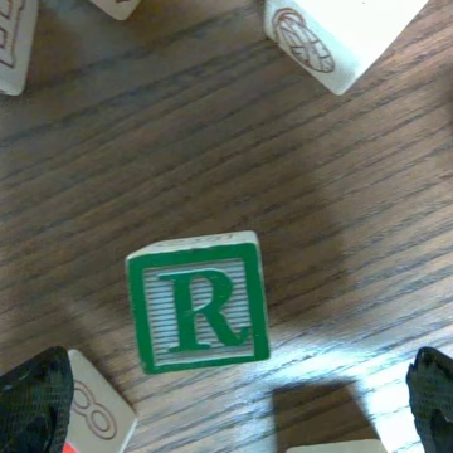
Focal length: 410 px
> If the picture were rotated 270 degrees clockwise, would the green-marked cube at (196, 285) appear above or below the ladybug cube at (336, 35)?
below
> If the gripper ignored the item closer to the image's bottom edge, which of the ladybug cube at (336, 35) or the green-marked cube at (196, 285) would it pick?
the ladybug cube
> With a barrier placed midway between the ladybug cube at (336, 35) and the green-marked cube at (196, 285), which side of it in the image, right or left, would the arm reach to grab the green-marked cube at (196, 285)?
left
